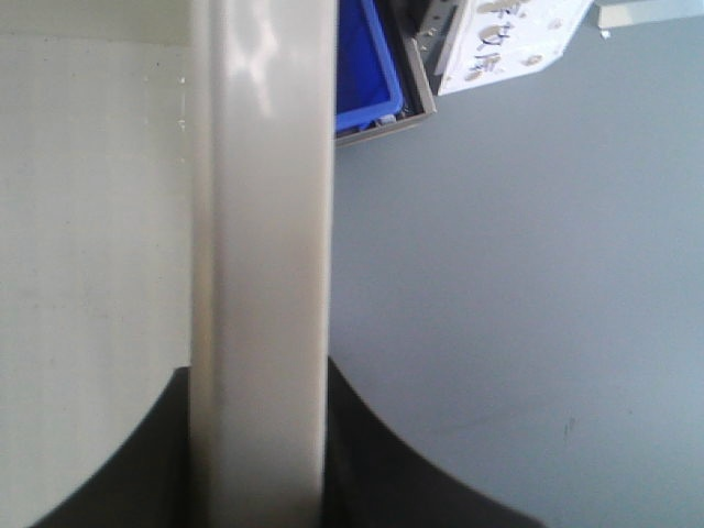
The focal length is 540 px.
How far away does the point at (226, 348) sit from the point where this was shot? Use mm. Approx. 75 mm
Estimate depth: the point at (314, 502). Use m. Approx. 0.08 m
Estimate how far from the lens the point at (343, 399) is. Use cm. Approx. 10 cm
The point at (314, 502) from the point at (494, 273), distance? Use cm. Approx. 100 cm
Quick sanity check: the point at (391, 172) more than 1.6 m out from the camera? No
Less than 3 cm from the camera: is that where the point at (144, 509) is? No
